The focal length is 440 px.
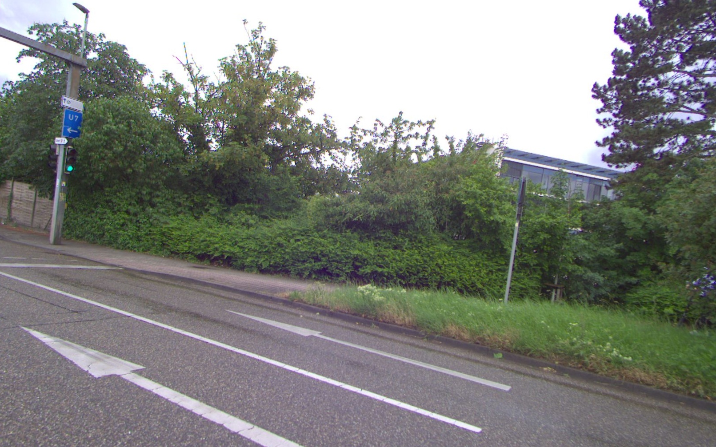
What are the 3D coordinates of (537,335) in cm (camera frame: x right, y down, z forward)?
(296, 179, 735)

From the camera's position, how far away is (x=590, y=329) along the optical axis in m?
7.57

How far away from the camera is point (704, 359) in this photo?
21.2ft

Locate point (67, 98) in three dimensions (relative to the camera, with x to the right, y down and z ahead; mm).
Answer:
(-9783, -4056, 14401)

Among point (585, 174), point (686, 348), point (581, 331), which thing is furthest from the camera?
point (585, 174)

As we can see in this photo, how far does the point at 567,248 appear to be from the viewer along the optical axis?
44.8 feet

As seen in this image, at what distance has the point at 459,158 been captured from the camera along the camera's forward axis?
56.4 ft

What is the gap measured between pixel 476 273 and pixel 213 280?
8055 mm

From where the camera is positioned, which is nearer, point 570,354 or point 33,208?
point 570,354

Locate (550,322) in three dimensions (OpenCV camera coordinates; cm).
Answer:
(329, 165, 765)

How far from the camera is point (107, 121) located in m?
13.9

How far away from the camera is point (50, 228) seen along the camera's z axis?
17.7 metres

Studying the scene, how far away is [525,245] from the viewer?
48.2 feet

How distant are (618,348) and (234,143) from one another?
13856mm

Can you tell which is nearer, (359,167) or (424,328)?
(424,328)

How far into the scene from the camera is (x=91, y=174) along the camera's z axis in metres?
14.8

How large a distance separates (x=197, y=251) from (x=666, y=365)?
12953 mm

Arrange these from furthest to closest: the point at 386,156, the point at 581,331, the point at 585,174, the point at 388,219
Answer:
the point at 585,174
the point at 386,156
the point at 388,219
the point at 581,331

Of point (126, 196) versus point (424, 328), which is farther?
point (126, 196)

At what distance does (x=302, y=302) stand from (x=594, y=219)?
39.9ft

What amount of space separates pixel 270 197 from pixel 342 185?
3484 mm

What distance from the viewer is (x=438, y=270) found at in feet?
46.3

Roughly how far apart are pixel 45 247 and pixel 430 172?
14.4m
